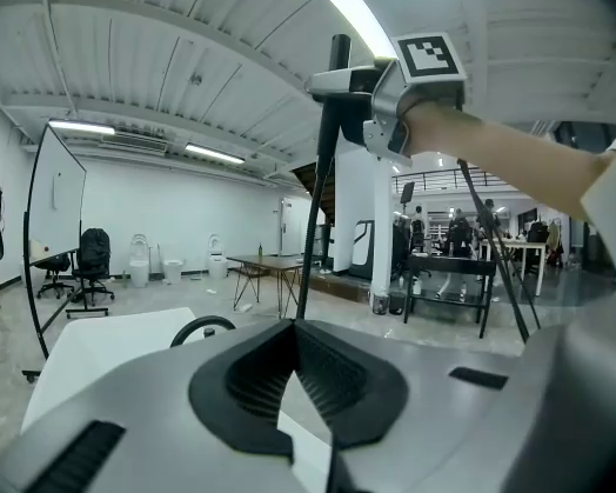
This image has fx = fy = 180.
[INFO] the spot at (211, 322) depth from viewpoint: 0.42m
[INFO] the spot at (396, 319) z distance from camera: 2.30m
[INFO] sensor-to-spot at (298, 200) distance: 5.89m
[INFO] the spot at (385, 192) depth from viewpoint: 2.57m
[INFO] distant one of the spot at (228, 318), the spot at (208, 285): the spot at (208, 285)
[INFO] depth at the spot at (385, 313): 2.54m
